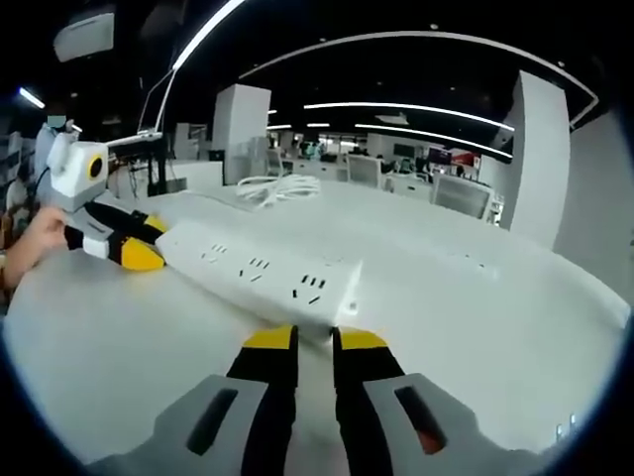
Of pixel (220,165) and pixel (470,303), the one with the larger depth is pixel (220,165).
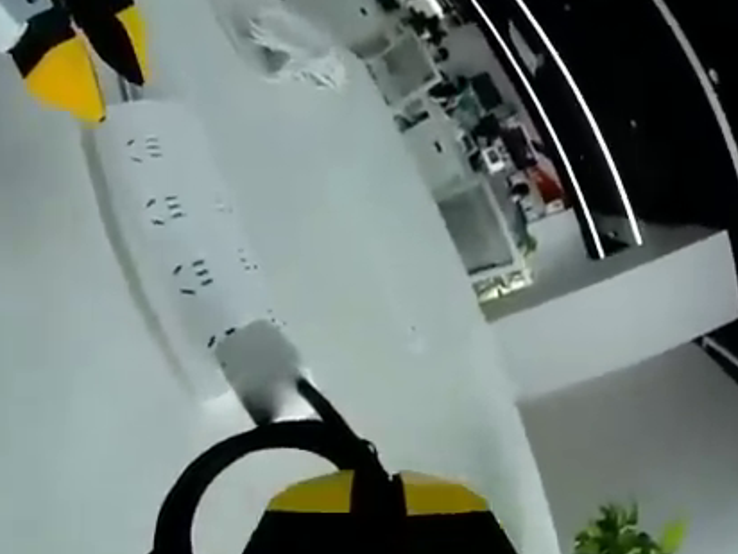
Of pixel (609,393) and pixel (645,422), the one with the larger depth is pixel (609,393).
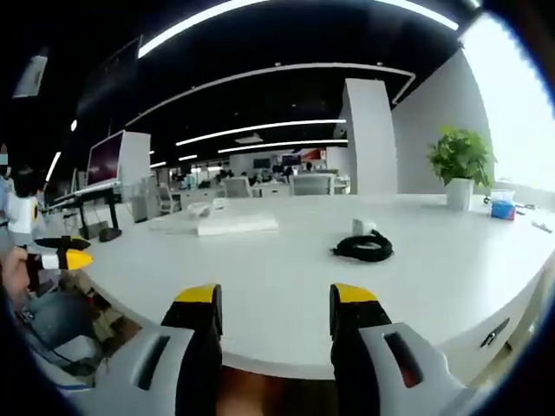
Of pixel (328,308) and pixel (263,205), the one with the larger depth is pixel (263,205).
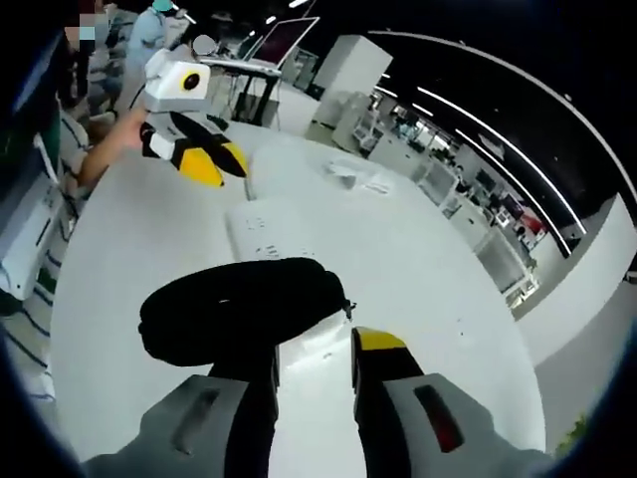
Of pixel (193,167) and pixel (380,150), the one with the larger depth is pixel (380,150).
